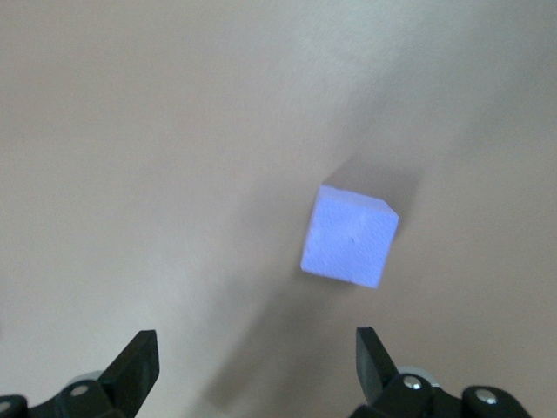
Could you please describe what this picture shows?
A blue-purple block rests on a plain greyish surface, with two black gripper fingers visible at the bottom edge.
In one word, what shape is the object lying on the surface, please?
Cube
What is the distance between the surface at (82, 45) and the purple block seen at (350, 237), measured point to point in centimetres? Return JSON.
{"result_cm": 28.2}
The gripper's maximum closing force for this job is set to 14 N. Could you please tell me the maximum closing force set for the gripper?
14 N
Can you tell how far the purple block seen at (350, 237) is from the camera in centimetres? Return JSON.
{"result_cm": 24.4}
